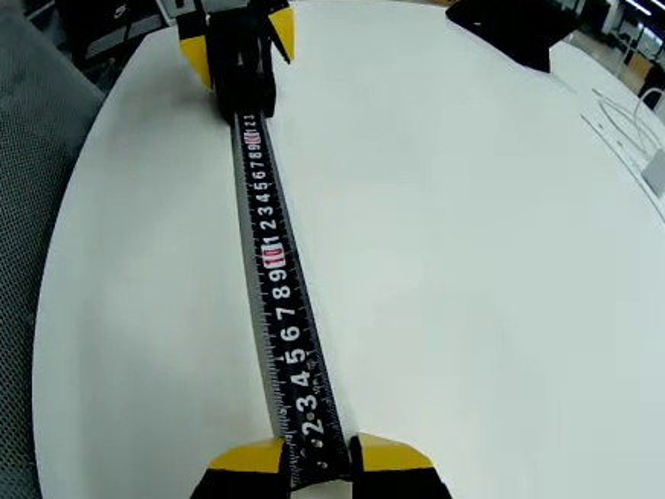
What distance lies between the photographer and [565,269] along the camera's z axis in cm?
17.2

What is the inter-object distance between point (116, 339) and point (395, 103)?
0.884ft

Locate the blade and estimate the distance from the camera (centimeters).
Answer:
(275, 289), 14.8 centimeters

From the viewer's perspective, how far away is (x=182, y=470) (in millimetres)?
104

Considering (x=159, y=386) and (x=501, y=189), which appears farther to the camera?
(x=501, y=189)

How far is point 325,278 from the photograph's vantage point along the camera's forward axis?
160 millimetres

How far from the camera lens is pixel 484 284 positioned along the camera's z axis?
162 millimetres

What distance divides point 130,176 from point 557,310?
299 mm

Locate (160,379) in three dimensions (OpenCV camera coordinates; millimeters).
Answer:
(-80, 59, 127)

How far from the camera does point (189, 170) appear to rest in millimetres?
203

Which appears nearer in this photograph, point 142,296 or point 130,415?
point 130,415

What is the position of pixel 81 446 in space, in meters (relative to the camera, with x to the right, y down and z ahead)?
(-0.124, 0.094, 0.101)

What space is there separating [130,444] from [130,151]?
0.712ft

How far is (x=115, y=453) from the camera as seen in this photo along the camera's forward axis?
0.337ft

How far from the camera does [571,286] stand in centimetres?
16.5

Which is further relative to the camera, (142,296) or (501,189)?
(501,189)

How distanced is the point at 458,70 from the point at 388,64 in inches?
3.47

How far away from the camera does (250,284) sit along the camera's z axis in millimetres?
153
